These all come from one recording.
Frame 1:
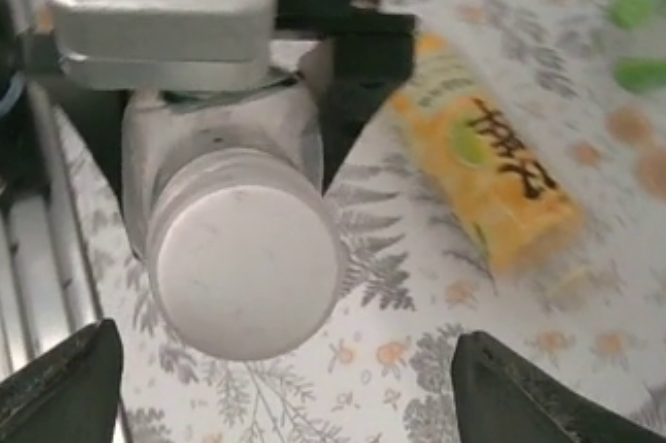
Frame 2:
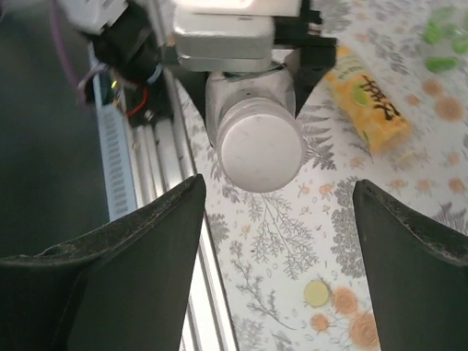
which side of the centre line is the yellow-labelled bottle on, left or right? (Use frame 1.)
Right

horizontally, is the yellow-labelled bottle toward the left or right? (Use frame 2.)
Right

